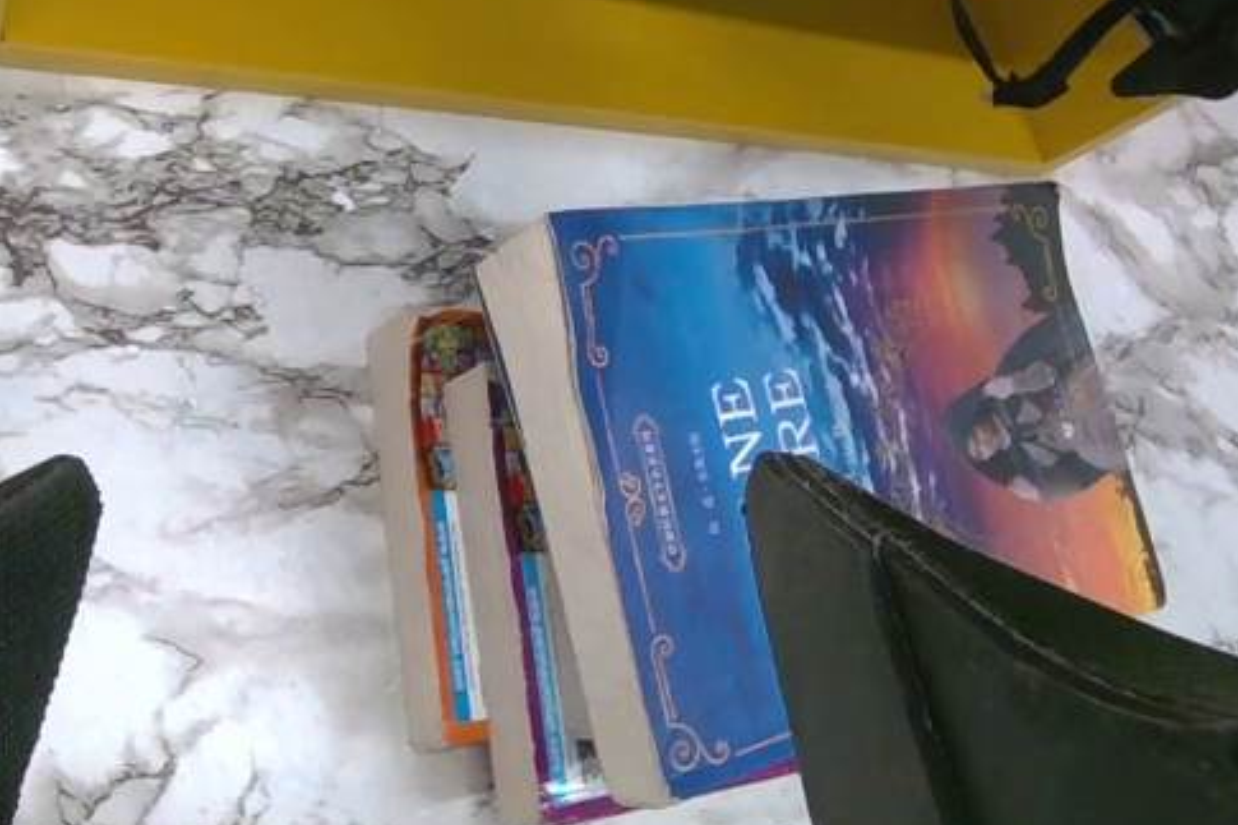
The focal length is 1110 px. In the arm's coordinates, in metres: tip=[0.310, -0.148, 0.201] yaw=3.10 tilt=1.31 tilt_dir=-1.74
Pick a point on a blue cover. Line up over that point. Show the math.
Blue cover: at (833, 404)
Going straight down, the gripper lands at: (148, 650)
Error right in the picture: about 0.164 m
Error up in the picture: about 0.063 m
Picture right, in the arm's axes = (cos(yaw), sin(yaw)) = (cos(3.10), sin(3.10)) = (-0.999, 0.042)
Picture up, in the arm's axes = (-sin(yaw), cos(yaw)) = (-0.042, -0.999)
Move = error right * picture right + error up * picture up = 0.164 * (-0.999, 0.042) + 0.063 * (-0.042, -0.999) = (-0.166, -0.056) m
Target = tip + move = (0.310, -0.148) + (-0.166, -0.056) = (0.144, -0.204) m
Distance to move = sqrt((-0.166)^2 + (-0.056)^2) = 0.175 m
Lined up already (within 0.02 m)? 0.175 >= 0.02, so no
